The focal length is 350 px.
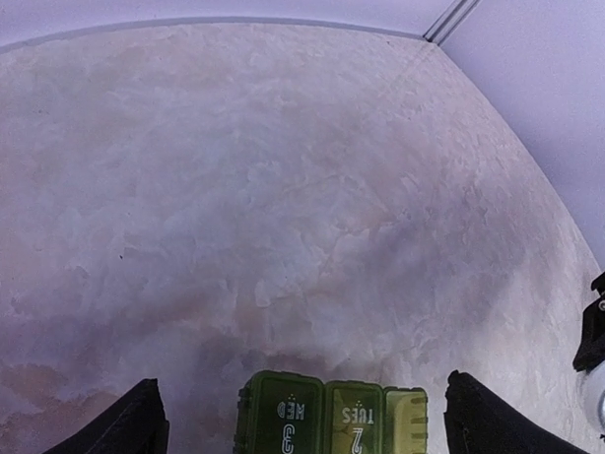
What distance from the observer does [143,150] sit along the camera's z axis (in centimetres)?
16.7

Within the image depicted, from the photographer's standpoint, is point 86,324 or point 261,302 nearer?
point 86,324

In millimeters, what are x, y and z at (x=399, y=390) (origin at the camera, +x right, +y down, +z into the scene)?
(44, 74, 141)

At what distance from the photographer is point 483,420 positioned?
0.228 ft

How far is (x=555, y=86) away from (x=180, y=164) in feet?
2.139

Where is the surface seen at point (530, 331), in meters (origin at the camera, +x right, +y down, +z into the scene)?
(0.200, 0.092, 0.251)

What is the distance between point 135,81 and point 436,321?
240 millimetres

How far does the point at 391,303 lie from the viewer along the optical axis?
193mm

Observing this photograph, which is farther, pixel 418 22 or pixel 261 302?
pixel 418 22

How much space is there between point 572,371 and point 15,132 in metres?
0.491

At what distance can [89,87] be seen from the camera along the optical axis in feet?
0.552

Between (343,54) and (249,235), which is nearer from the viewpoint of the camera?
(249,235)

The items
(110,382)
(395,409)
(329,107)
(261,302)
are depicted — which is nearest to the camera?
(110,382)

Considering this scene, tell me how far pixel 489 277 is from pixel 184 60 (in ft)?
0.936

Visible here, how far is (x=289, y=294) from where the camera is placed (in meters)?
0.166

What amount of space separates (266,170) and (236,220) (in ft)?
0.133

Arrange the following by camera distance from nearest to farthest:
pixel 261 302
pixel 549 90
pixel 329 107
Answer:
1. pixel 261 302
2. pixel 329 107
3. pixel 549 90

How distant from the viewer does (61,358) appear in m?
0.104

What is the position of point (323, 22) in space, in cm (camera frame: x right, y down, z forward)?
(2.7, -26.0, 39.0)

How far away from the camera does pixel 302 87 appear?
0.260 metres

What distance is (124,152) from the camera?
161 mm

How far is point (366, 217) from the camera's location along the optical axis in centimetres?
21.8

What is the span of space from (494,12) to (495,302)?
0.585 m
